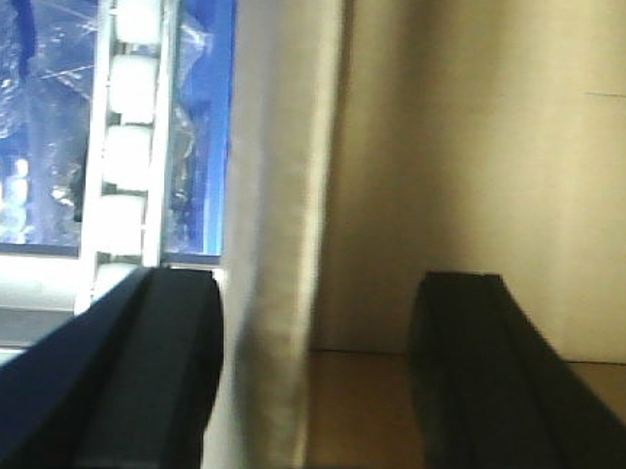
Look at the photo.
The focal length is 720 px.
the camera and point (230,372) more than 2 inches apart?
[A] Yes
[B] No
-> [A]
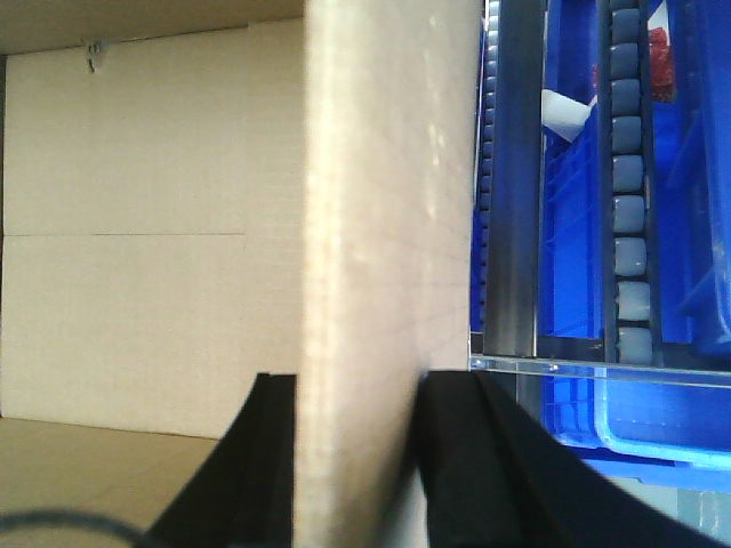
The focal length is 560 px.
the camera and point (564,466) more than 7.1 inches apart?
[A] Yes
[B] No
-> [B]
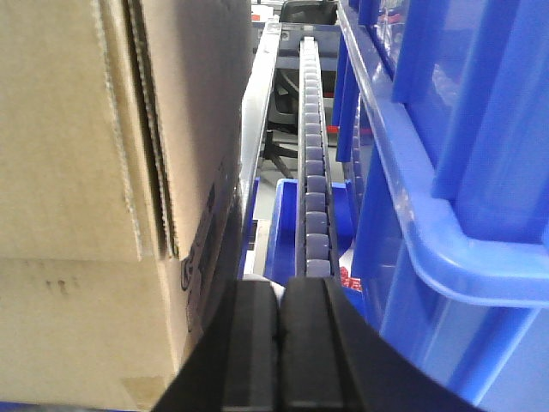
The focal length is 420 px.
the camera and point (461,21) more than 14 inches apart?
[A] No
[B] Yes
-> [A]
